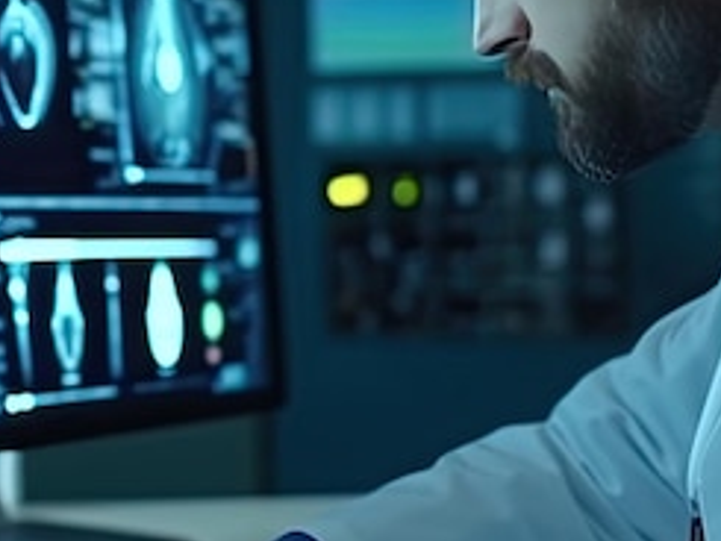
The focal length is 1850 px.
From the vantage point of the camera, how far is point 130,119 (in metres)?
1.54

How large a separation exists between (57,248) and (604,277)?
3.33 feet

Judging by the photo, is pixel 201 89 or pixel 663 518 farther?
pixel 201 89

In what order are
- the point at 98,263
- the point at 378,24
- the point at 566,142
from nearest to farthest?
the point at 566,142, the point at 98,263, the point at 378,24

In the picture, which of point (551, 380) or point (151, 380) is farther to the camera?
point (551, 380)

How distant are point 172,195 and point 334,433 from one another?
0.82 metres

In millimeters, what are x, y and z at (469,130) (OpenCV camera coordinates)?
(136, -175, 2337)

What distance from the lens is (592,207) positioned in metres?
2.33

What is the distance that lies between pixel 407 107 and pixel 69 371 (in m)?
0.94

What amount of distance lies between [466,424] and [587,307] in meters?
0.21

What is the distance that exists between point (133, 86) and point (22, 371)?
265 mm

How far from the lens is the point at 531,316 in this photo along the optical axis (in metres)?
2.34

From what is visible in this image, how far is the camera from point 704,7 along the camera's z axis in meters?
1.14

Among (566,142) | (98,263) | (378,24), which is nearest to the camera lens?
(566,142)

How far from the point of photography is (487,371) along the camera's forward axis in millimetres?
2337

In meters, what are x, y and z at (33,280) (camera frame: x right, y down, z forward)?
(-0.26, 0.01, 1.45)

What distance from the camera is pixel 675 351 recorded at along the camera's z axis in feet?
4.65

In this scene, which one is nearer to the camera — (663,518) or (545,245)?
(663,518)

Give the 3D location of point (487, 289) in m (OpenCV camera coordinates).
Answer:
(0.16, 0.02, 2.35)

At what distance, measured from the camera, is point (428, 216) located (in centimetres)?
235

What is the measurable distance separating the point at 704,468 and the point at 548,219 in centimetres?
123

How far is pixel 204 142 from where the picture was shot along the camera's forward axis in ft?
5.29

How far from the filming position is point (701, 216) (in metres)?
2.32
